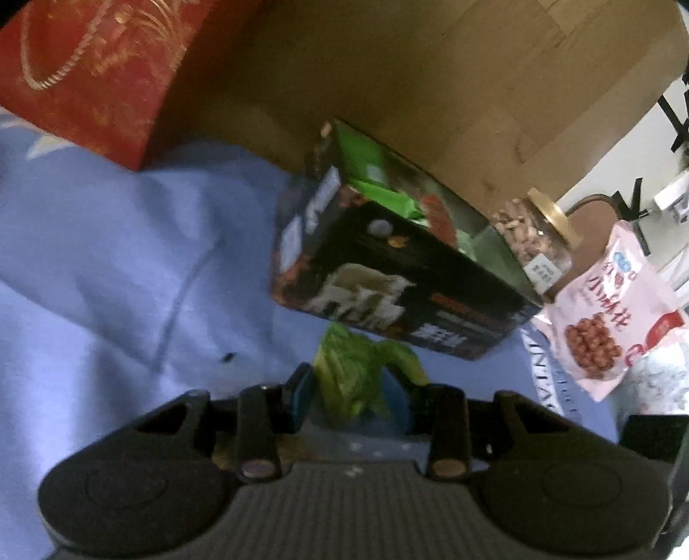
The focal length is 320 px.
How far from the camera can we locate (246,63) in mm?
237

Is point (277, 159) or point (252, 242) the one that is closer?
point (252, 242)

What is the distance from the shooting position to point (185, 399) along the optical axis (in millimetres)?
83

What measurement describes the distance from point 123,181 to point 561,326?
0.558 meters

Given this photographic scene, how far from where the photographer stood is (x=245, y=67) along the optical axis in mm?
240

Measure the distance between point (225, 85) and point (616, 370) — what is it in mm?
642

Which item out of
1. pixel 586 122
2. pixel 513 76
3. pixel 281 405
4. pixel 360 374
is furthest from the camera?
pixel 586 122

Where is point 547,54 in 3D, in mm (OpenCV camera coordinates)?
(201, -232, 216)

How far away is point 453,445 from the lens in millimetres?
64

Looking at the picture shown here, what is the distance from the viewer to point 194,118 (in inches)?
9.33

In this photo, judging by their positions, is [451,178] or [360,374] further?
[451,178]

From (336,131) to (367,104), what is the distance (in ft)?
0.384

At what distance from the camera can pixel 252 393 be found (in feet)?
0.304

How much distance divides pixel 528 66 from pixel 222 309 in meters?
0.344

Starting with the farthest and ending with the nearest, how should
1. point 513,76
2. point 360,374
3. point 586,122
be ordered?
point 586,122 → point 513,76 → point 360,374

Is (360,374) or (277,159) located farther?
(277,159)

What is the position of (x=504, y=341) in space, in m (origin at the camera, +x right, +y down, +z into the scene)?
(0.185, 0.070, 0.336)

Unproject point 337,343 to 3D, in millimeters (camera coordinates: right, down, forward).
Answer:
(-3, 31, 156)

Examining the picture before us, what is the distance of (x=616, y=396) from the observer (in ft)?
1.636

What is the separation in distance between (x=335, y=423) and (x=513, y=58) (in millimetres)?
345

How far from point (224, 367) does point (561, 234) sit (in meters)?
0.341

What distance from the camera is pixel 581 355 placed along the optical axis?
391mm

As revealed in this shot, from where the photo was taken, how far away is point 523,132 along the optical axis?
0.290m
